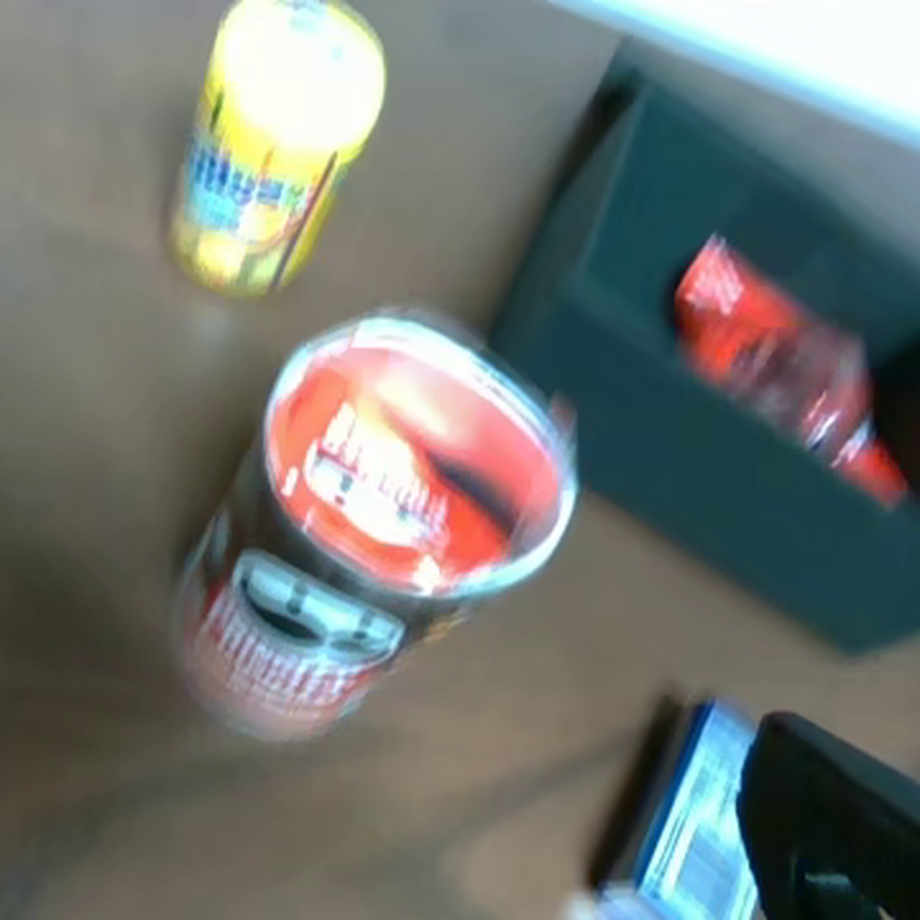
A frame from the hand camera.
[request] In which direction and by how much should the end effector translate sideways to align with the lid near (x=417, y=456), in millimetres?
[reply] right: 16 mm
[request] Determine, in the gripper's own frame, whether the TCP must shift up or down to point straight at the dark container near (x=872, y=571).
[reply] down
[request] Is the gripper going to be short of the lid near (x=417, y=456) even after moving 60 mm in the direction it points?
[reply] yes
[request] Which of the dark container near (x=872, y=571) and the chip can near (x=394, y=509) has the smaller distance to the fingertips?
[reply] the chip can
